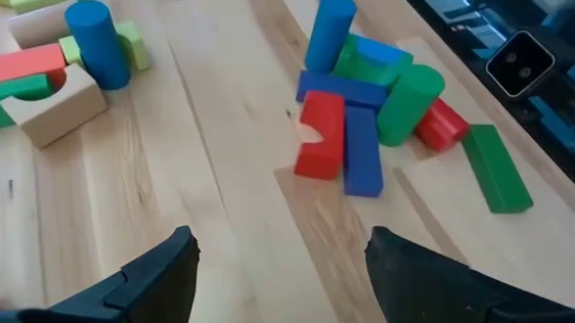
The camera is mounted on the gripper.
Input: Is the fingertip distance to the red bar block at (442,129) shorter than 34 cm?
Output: yes
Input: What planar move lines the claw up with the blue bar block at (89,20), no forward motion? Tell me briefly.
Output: Jog 12.3 cm left and 8.6 cm up.
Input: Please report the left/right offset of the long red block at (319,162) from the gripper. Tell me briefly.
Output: 3.8 cm right, more or less.
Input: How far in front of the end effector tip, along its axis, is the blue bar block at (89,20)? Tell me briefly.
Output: 15.8 cm along the approach axis.
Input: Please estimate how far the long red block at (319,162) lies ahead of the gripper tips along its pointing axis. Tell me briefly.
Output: 12.8 cm more.
